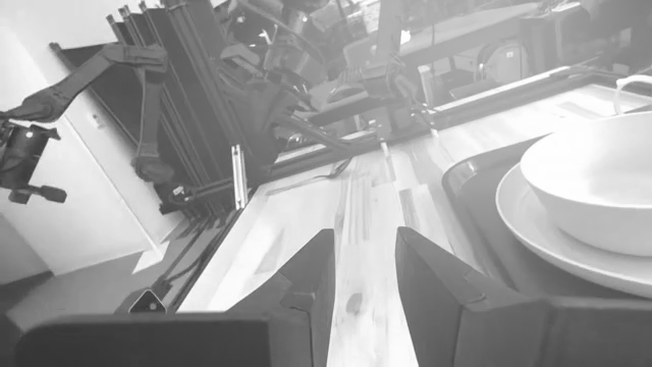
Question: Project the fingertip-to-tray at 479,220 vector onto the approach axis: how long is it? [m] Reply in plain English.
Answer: The forward offset of the tray at 479,220 from the gripper's fingertips along the approach axis is 0.246 m.

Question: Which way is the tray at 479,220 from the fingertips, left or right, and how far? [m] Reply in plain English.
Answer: The lateral move that lines the hand up with the tray at 479,220 is 0.161 m right.

